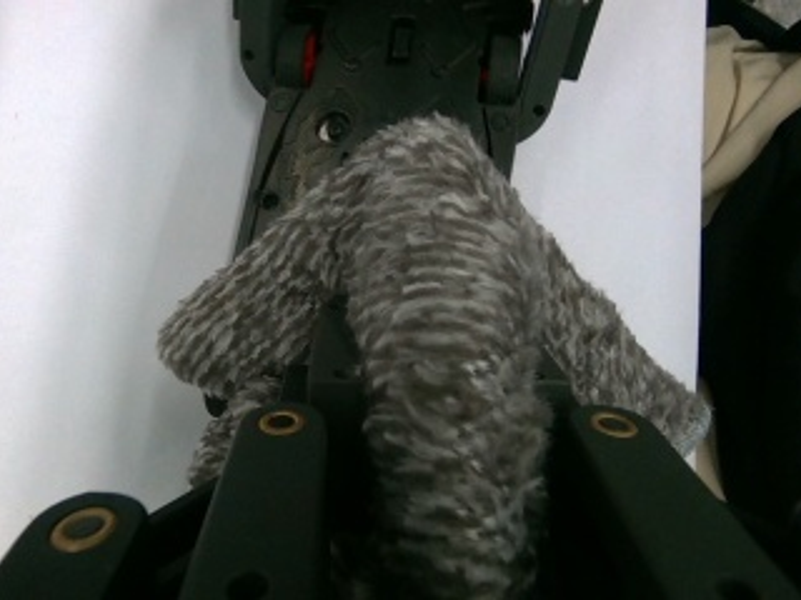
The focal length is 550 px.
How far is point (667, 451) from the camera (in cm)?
6.6
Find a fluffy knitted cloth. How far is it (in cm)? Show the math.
Pixel: (411, 233)
Edges: (267, 233), (534, 541)
Span in pixels = √((534 − 267)² + (541 − 233)²) = 408 px
Physical span ≈ 6.3 cm
Distance = focal length × physical span / span in pixels = 550 × 6.3 / 408 = 8.5 cm
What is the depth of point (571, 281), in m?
0.097
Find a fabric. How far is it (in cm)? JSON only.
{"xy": [797, 268], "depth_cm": 22.7}
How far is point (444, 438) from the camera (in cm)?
6.7
